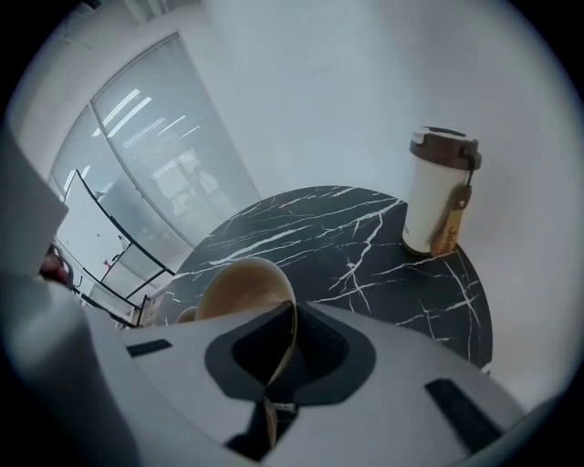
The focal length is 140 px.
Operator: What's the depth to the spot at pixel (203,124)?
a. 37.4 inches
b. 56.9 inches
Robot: a
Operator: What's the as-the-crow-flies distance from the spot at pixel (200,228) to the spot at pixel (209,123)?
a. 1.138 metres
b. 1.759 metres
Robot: a
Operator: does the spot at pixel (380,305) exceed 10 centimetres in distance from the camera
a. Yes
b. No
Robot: a
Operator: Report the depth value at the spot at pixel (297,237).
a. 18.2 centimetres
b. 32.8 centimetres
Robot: b
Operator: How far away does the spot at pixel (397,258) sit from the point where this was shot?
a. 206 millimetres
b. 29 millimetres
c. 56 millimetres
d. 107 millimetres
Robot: a
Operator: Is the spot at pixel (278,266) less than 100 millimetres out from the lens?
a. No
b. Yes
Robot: a
